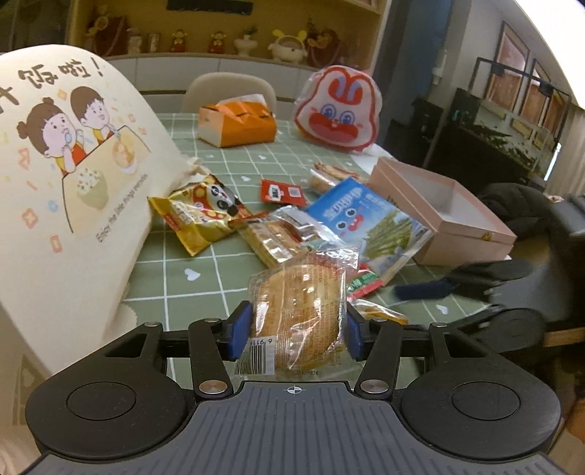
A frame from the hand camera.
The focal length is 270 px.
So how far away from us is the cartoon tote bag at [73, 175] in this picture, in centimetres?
15.4
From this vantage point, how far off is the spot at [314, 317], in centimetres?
12.8
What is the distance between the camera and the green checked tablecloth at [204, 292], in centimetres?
22.4
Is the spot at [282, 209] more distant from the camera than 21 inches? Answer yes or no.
no
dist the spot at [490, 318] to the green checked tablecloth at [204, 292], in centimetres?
21.9
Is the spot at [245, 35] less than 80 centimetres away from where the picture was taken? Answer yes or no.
no
